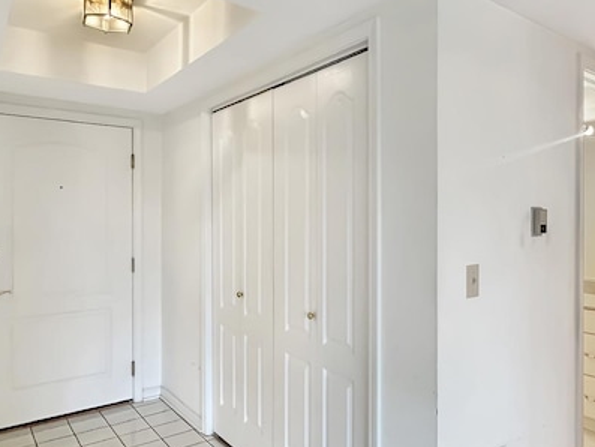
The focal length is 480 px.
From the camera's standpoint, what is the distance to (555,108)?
191 cm

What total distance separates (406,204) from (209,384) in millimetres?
2057

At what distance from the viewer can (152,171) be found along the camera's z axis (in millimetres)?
3745

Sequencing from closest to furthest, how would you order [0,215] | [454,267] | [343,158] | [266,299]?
[454,267], [343,158], [266,299], [0,215]

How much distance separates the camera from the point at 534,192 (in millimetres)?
1831

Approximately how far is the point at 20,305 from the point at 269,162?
2.03 m

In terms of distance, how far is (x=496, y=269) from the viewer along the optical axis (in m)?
1.70

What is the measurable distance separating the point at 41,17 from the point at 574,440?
10.9 ft

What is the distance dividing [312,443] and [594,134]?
267 cm

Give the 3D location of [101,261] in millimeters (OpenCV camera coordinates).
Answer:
(-1366, 266, 3574)

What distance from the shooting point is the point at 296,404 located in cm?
229

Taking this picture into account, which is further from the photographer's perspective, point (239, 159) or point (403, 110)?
point (239, 159)

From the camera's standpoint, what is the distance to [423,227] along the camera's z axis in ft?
5.11

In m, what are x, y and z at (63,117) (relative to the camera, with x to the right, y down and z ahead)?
(-1.55, -0.71, 3.41)

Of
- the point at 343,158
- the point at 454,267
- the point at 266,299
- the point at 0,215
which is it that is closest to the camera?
the point at 454,267

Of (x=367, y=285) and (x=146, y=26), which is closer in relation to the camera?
(x=367, y=285)

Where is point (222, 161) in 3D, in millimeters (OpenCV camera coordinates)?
(-436, -376, 2943)

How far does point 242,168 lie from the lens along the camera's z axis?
2729mm

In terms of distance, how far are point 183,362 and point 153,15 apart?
2206 millimetres

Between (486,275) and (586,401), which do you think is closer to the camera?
(486,275)

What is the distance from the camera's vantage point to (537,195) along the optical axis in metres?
1.84

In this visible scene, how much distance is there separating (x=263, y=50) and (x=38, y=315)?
237 centimetres

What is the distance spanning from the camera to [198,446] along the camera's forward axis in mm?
2972
